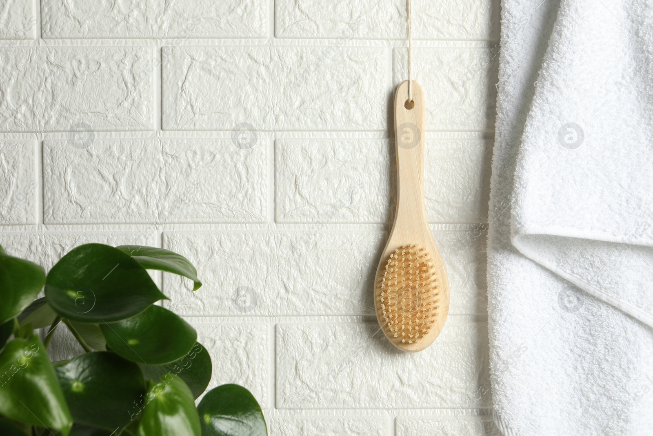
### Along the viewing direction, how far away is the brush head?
48.0 centimetres

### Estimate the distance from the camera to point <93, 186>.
49.3 centimetres

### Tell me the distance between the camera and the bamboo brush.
48.8 centimetres

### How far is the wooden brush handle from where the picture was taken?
48.5 centimetres

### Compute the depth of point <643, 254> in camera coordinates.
45.8 centimetres

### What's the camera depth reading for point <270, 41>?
49.2 centimetres

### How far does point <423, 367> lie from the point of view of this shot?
50.2 centimetres

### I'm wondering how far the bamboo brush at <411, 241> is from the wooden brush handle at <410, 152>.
8.2 centimetres

